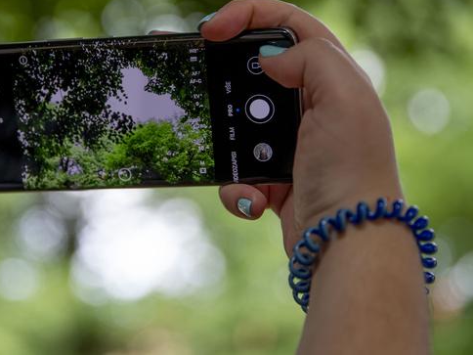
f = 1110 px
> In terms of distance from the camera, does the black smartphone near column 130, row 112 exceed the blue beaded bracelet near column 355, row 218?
yes
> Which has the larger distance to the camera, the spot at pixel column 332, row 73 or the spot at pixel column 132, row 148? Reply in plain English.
Between the spot at pixel column 332, row 73 and the spot at pixel column 132, row 148, the one lying at greater depth is the spot at pixel column 132, row 148.
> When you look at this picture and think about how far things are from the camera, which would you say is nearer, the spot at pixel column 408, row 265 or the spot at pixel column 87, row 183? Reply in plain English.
When the spot at pixel column 408, row 265 and the spot at pixel column 87, row 183 are compared by distance to the camera, the closer is the spot at pixel column 408, row 265.
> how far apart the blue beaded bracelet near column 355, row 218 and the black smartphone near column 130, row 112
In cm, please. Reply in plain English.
From the blue beaded bracelet near column 355, row 218 to the black smartphone near column 130, row 112 it is 18.0 centimetres.
